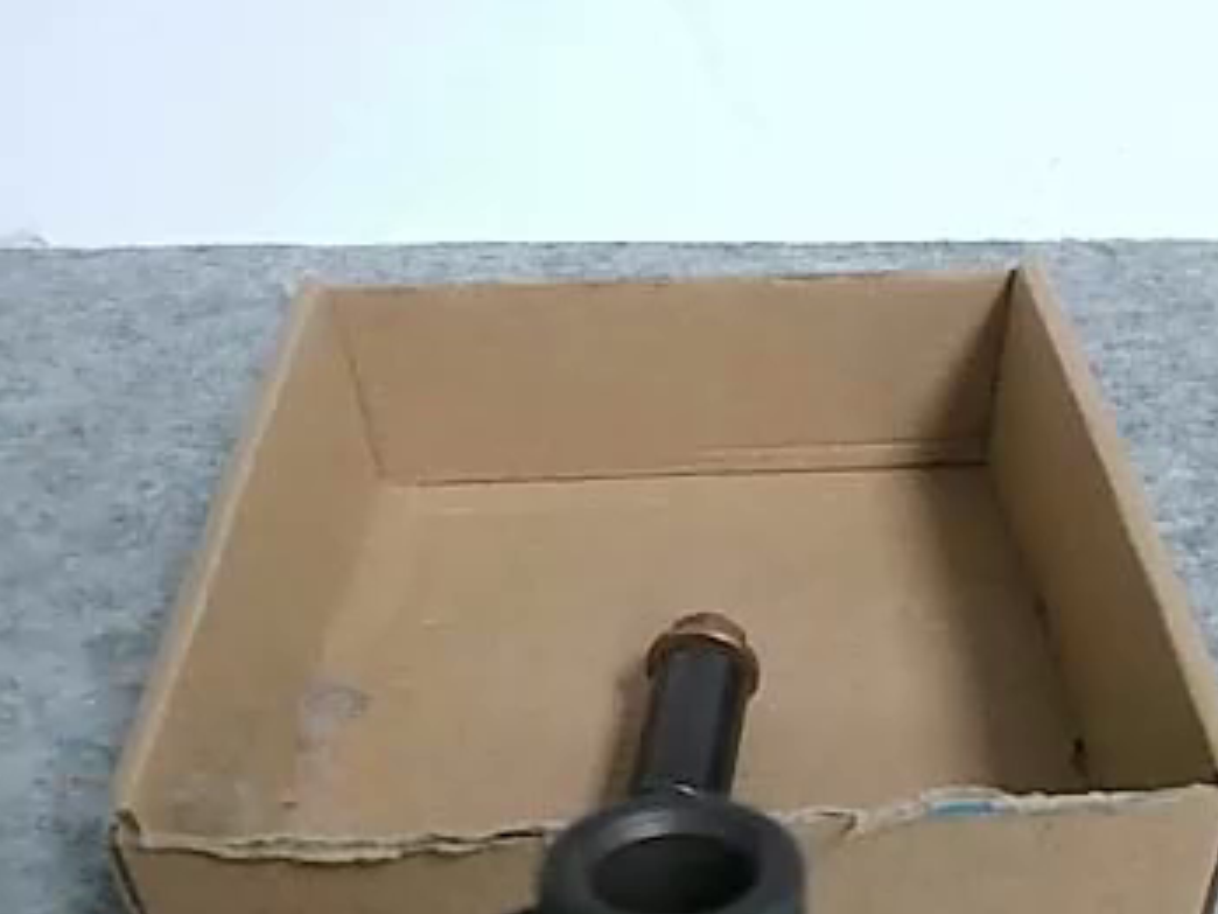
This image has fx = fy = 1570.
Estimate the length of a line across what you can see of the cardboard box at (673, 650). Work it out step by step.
Physical size ~ 15.4 cm
Endpoints: (155, 672), (1190, 629)
Size in pixels = sqrt((1190 - 155)**2 + (672 - 629)**2) = 1036 px
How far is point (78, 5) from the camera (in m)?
0.41
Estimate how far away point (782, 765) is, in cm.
29.0
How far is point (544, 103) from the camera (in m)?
0.43
